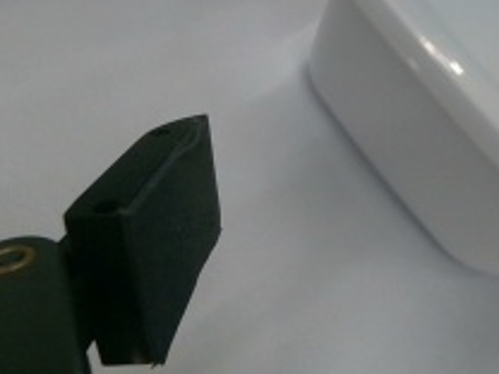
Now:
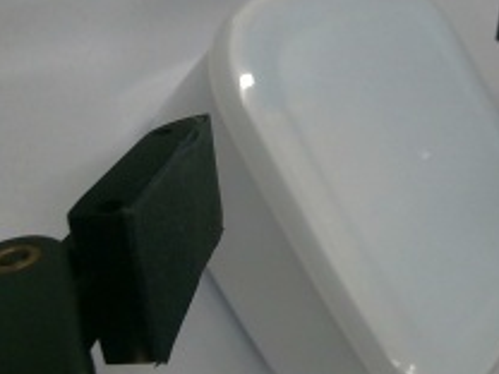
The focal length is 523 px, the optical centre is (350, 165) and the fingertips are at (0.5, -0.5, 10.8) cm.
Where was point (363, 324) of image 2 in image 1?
out of view
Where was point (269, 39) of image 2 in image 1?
out of view
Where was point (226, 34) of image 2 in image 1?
out of view
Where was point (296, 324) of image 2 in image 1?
[458, 192]
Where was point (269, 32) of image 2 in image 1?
out of view
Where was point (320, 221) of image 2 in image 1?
[456, 68]
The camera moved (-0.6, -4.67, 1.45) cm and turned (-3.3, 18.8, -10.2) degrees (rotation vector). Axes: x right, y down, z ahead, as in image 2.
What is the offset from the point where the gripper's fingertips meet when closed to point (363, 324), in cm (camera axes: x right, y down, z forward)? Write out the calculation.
In image 1: out of view, so can't triangulate
Depth ~ 12.8 cm
Right of the camera = (x - centre x) * depth / focal length = (363 - 350) * 12.8 / 523 = 0.3 cm
Down from the camera = (y - centre y) * depth / focal length = (324 - 165) * 12.8 / 523 = 3.9 cm
Offset = (right, down, depth) - fingertips = (0.3, 3.9, 12.8) - (0.5, -0.5, 10.8) = (-0.2, 4.4, 2.0) cm
Between the fingers? no
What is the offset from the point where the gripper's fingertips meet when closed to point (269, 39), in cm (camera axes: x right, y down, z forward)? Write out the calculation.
In image 1: out of view, so can't triangulate
Depth ~ 13.5 cm
Right of the camera = (x - centre x) * depth / focal length = (269 - 350) * 13.5 / 523 = -2.1 cm
Down from the camera = (y - centre y) * depth / focal length = (39 - 165) * 13.5 / 523 = -3.3 cm
Offset = (right, down, depth) - fingertips = (-2.1, -3.3, 13.5) - (0.5, -0.5, 10.8) = (-2.6, -2.8, 2.7) cm
Between the fingers? no
